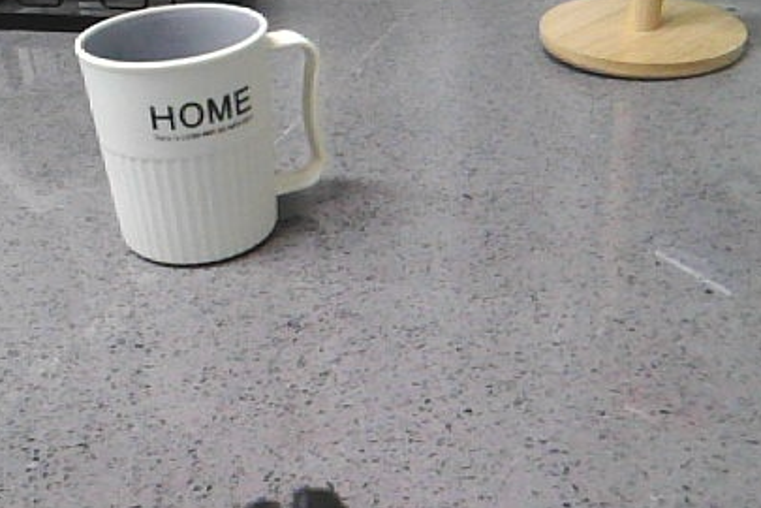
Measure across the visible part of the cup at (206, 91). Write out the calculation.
Physical size ≈ 11.4 cm
Edges: (185, 4), (246, 249)
Size in the image = √((246 - 185)² + (249 - 4)²) = 252 px
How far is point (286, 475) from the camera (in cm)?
31.1
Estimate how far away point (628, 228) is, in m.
0.42
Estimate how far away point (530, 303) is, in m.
0.38
